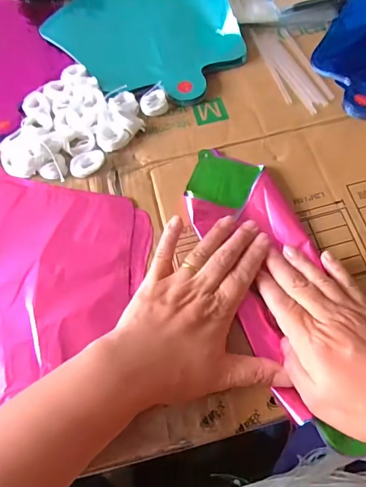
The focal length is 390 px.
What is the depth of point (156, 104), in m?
0.398
